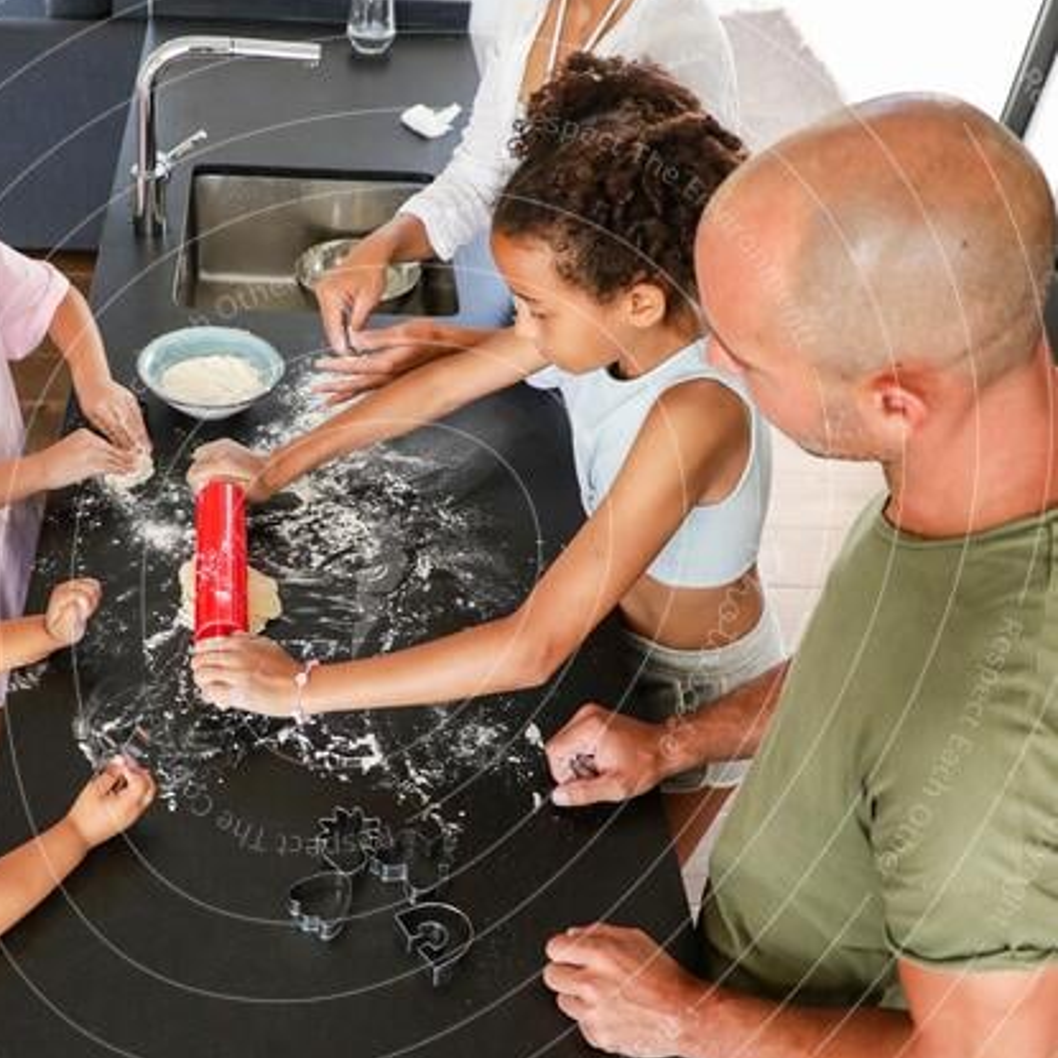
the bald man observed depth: 6 feet.
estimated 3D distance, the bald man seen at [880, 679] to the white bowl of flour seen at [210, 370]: 4 feet.
